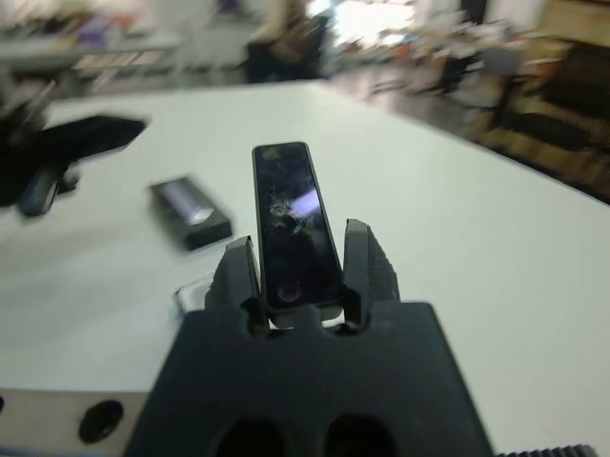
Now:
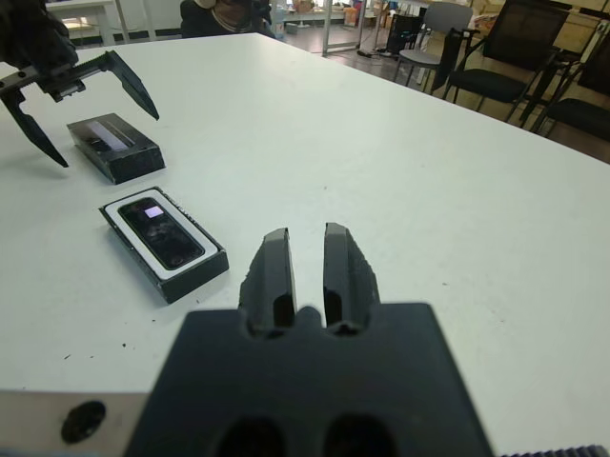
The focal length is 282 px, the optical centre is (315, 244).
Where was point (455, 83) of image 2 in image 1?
[511, 126]
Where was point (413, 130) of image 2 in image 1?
[489, 203]
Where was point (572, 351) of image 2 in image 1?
out of view
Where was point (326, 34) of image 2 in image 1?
[375, 73]
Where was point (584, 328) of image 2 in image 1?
out of view
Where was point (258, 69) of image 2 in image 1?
[322, 124]
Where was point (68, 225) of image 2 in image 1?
[137, 306]
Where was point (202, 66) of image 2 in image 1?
[268, 118]
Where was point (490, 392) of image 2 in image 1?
out of view
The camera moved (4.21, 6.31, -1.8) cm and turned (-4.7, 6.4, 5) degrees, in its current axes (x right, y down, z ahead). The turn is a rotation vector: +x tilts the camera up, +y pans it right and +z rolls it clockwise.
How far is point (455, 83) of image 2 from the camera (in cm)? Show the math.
Same point in image 1: (511, 126)
Lens distortion: small
With the camera's turn undone = (511, 126) rotated by (4.7, -6.4, -5) degrees = (463, 92)
Shift in y = 92 − 83 = 9 px, too small to triangulate
Estimated depth ≈ 178.5 cm
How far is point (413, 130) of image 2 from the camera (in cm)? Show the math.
Same point in image 1: (489, 203)
Lens distortion: small
With the camera's turn undone = (489, 203) rotated by (4.7, -6.4, -5) degrees = (446, 169)
Shift in y = 169 − 130 = 39 px
Pixels from centre = 169 − 244 = -75 px
Depth = (focal length × move down − pixels from centre × move ahead) / shift = (282 × 6.31 − (-75) × (-1.8)) / 39 = (1779.42 − 135) / 39 = 1644.42 / 39 = 42.2 cm
